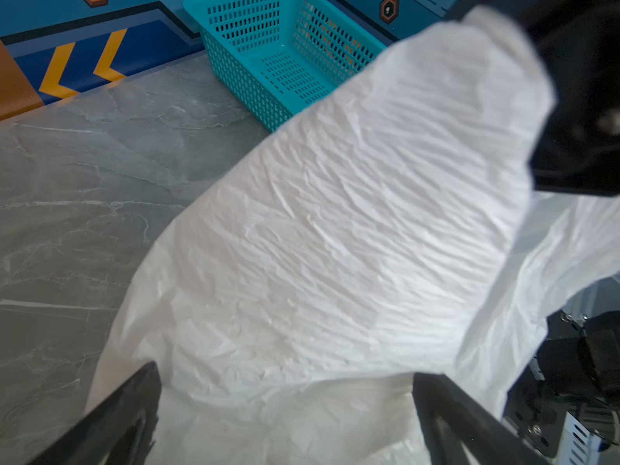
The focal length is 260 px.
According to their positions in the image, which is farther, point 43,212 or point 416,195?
point 43,212

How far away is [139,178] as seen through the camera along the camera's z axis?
35.9 cm

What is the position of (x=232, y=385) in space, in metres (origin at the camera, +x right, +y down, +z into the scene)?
(-0.027, 0.049, 0.088)

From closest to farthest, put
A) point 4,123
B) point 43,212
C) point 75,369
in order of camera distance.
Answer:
1. point 75,369
2. point 43,212
3. point 4,123

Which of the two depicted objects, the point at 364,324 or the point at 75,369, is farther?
the point at 75,369

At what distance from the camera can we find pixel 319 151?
0.068 metres

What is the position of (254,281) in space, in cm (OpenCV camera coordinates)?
(-1.7, 1.4, 7.8)

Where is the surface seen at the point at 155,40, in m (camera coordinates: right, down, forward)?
(-0.289, -0.333, 0.457)

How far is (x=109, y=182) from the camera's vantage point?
0.344 m

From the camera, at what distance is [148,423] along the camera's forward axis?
0.083 meters

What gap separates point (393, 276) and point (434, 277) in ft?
0.034

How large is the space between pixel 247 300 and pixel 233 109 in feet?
1.516

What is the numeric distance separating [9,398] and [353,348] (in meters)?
0.358

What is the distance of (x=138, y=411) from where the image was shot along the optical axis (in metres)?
0.077

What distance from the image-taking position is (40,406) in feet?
0.767

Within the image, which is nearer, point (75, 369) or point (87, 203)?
point (75, 369)

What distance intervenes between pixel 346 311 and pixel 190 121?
45.7 cm

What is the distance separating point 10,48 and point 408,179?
1.817 feet

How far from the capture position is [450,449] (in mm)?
80

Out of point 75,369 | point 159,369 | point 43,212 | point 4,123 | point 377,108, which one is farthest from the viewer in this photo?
point 4,123

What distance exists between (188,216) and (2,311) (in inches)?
13.61

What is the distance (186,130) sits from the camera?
41.6 centimetres

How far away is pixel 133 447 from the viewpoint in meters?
0.076
